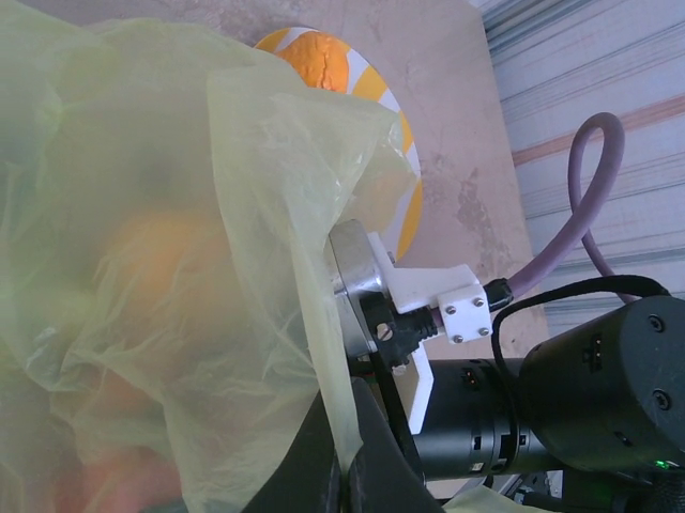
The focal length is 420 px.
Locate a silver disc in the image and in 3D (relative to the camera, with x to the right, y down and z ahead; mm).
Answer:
[359,278], at (7, 9, 147)

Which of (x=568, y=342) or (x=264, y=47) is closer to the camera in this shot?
(x=568, y=342)

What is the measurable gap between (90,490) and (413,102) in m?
0.519

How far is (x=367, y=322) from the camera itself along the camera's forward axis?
0.144 metres

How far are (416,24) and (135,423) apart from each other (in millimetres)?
599

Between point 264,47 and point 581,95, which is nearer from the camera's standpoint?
point 264,47

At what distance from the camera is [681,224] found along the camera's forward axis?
643mm

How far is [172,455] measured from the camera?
24.6 centimetres

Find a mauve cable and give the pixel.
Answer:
(557,257)

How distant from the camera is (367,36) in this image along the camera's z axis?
50.2 centimetres

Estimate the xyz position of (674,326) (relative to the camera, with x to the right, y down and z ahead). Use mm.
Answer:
(116, 25, 143)

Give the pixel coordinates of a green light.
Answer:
(666,464)

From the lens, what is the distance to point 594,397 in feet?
0.469

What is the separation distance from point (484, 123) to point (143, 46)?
1.852 ft

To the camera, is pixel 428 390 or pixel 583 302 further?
pixel 583 302

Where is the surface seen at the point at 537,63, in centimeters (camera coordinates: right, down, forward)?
(36.7, -35.0, 76.0)

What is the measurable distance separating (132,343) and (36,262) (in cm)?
7.1

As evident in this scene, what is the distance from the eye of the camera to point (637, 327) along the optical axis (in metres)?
0.140

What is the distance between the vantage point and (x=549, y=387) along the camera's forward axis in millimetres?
164

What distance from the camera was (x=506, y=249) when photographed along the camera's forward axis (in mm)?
673

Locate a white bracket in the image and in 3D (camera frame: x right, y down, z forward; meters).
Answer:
[455, 305], at (0.038, 0.016, 0.134)
